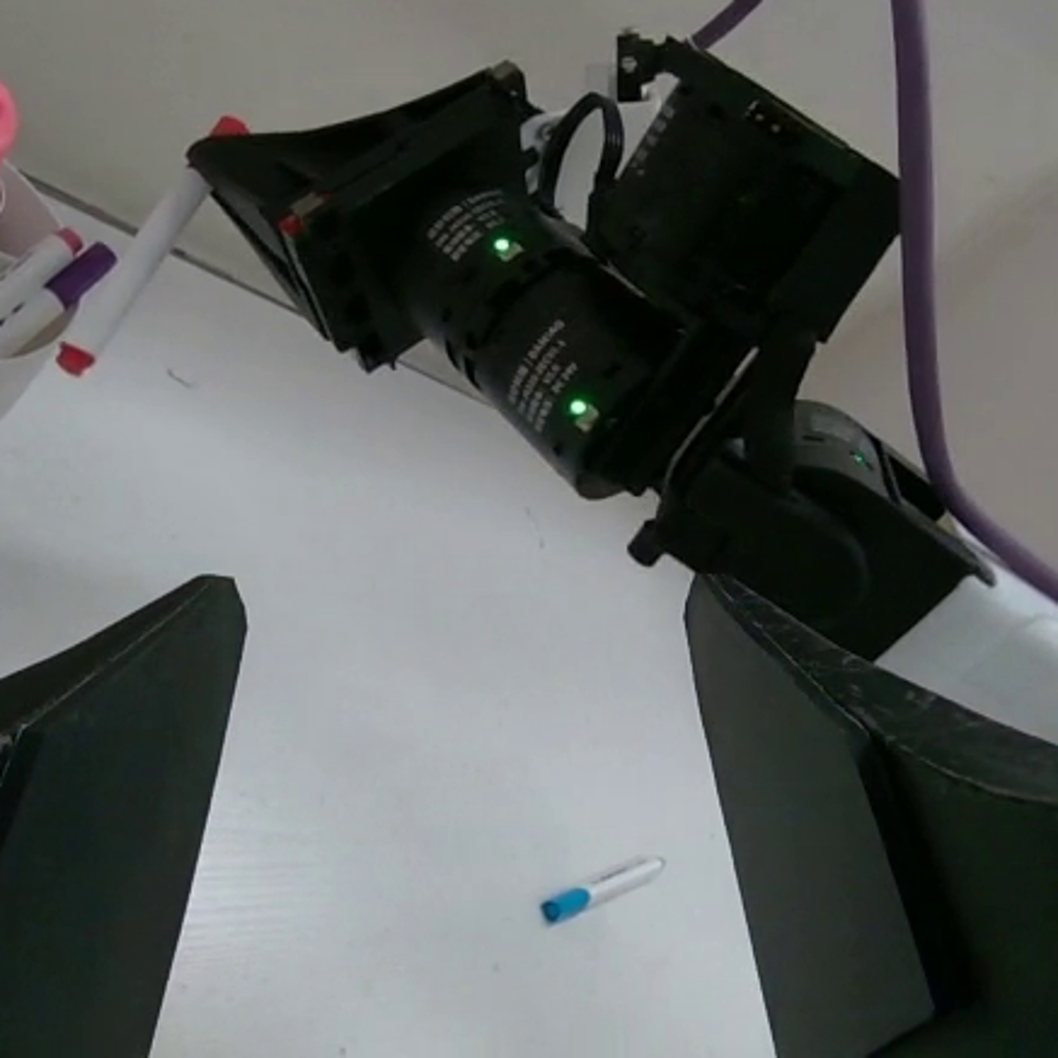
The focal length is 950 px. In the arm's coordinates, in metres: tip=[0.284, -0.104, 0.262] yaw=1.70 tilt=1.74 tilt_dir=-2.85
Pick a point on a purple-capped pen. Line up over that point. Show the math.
Purple-capped pen: at (64, 294)
Going straight down, the gripper lands: left of the picture
Offset right in the picture ≈ -0.080 m (as if seen from straight overhead; perspective puts the point's pixel right of the landing spot)
Offset up in the picture ≈ 0.244 m
Picture right, in the arm's axes = (cos(yaw), sin(yaw)) = (cos(1.70), sin(1.70)) = (-0.129, 0.992)
Picture up, in the arm's axes = (-sin(yaw), cos(yaw)) = (-0.992, -0.129)
Move = offset right * picture right + offset up * picture up = -0.080 * (-0.129, 0.992) + 0.244 * (-0.992, -0.129) = (-0.232, -0.111) m
New position = tip + move = (0.284, -0.104) + (-0.232, -0.111) = (0.052, -0.215) m
Length of the move = sqrt((-0.232)^2 + (-0.111)^2) = 0.257 m
Lined up before moving (within 0.02 m)? 0.257 >= 0.02, so no
